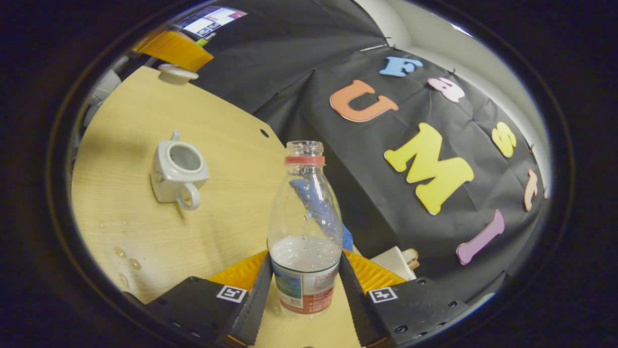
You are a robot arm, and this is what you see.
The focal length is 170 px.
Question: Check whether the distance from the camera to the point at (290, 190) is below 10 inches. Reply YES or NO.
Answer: YES

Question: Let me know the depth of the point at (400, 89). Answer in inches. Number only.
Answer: 28.1

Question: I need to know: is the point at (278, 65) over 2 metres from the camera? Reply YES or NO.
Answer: NO

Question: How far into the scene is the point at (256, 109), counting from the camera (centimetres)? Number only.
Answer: 105.7

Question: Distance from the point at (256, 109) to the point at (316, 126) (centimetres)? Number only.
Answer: 55.1

